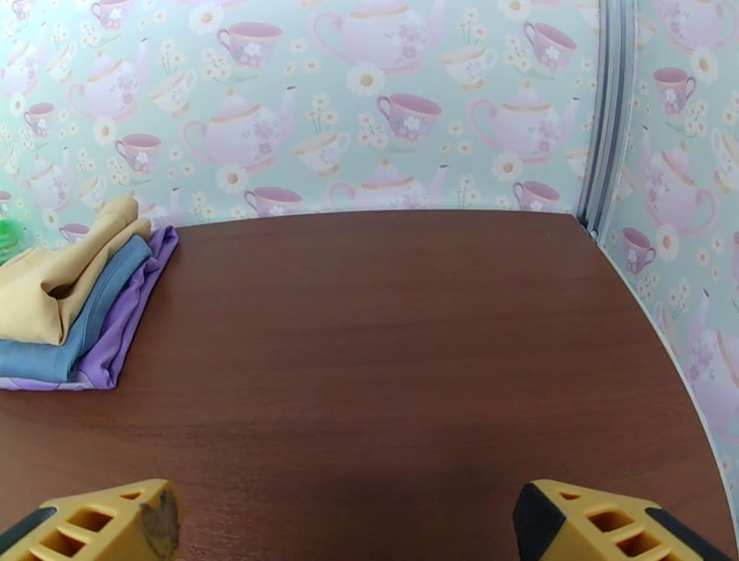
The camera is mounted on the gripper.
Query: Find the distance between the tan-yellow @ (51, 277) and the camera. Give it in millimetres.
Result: About 210 millimetres from the camera.
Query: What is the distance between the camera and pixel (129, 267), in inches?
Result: Estimated at 11.3 inches.
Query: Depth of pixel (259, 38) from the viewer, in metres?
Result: Estimated at 0.319 metres.
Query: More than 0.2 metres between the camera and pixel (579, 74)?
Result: yes
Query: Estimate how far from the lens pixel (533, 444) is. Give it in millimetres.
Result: 196 millimetres from the camera.
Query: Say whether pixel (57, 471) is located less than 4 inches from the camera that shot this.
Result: no
